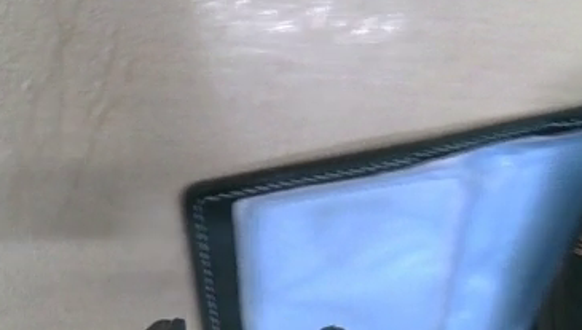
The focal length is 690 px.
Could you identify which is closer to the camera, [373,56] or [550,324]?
[373,56]

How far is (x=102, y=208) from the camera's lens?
15.8 cm

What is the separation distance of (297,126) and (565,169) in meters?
0.078

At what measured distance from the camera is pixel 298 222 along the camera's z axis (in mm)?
171

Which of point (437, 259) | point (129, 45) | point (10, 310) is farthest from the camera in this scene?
point (437, 259)

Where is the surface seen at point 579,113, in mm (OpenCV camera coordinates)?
(78, -14, 187)

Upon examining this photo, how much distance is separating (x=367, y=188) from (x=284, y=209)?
0.070 feet

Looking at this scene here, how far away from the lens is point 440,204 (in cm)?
18.1

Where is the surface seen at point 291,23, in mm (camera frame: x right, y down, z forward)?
(0, -30, 149)

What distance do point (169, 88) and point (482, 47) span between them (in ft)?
0.247

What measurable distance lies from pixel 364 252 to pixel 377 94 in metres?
0.044

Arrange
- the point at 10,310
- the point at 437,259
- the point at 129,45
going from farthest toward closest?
1. the point at 437,259
2. the point at 10,310
3. the point at 129,45

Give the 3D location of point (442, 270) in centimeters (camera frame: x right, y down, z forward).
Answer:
(4.3, 3.0, 19.5)

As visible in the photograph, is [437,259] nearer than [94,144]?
No

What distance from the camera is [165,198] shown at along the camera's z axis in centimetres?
16.2

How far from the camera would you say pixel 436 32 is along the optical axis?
16.1cm

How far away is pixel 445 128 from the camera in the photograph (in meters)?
0.178

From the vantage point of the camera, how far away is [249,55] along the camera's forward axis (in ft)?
0.490

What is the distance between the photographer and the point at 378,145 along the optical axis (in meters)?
0.174

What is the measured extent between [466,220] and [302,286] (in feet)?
0.159

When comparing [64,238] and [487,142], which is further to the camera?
[487,142]

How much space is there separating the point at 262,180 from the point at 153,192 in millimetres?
26

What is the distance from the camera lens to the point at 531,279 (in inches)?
8.15
